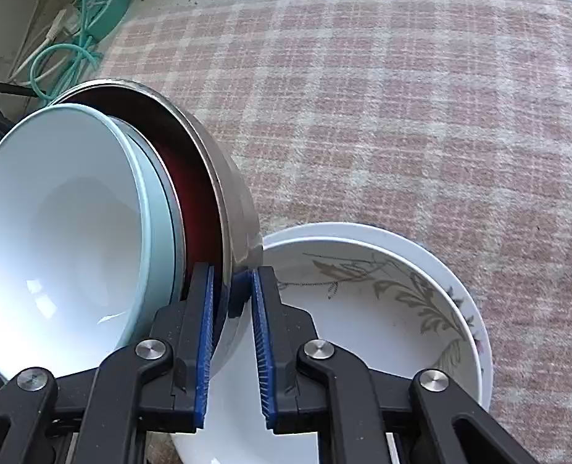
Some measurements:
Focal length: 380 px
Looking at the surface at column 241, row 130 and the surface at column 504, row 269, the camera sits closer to the surface at column 504, row 269.
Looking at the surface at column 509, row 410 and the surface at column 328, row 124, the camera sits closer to the surface at column 509, row 410.
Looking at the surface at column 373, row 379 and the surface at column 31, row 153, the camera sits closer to the surface at column 373, row 379.
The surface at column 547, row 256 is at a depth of 196 millimetres.
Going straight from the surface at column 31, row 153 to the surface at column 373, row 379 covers 151 millimetres.
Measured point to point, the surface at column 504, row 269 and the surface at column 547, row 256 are 32 millimetres apart.
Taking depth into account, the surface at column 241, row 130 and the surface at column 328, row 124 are 69 millimetres apart.
